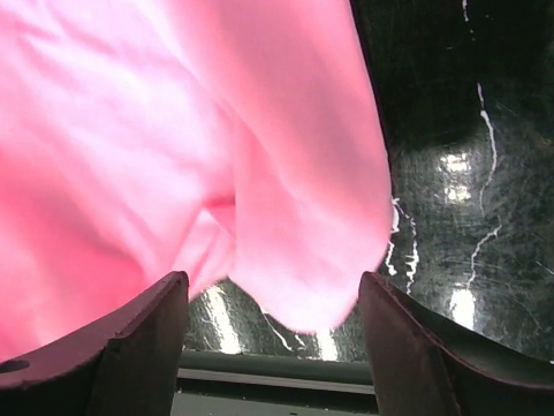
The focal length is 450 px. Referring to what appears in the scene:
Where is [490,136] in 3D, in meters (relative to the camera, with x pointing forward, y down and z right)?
(0.170, -0.027, 0.080)

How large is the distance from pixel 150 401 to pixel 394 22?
14.4 cm

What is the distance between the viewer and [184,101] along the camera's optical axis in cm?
20.1

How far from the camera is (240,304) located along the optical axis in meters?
0.26

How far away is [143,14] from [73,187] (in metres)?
0.10

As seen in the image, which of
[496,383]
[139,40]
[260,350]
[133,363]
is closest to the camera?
[496,383]

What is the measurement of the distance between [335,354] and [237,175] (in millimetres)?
122

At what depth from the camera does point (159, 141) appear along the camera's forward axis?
21.5 centimetres

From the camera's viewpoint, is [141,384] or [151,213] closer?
[141,384]

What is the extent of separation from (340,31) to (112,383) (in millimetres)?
136

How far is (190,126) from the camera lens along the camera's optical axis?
20.6cm

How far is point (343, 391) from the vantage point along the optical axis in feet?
0.88

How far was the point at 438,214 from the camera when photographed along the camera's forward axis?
0.19 m

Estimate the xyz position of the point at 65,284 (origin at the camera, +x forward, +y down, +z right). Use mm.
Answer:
(256, 44, -122)

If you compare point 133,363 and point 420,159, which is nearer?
point 133,363

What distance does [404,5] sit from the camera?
0.16 meters

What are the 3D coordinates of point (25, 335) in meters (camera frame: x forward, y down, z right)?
(0.267, 0.077, -0.151)

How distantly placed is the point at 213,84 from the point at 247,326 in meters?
0.14

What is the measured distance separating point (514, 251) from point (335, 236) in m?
0.08

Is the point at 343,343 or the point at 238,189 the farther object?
the point at 343,343

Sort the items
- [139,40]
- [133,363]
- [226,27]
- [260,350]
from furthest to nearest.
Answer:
[260,350] > [139,40] > [226,27] > [133,363]

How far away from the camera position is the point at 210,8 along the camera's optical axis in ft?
0.55

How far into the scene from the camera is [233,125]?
19.3 centimetres
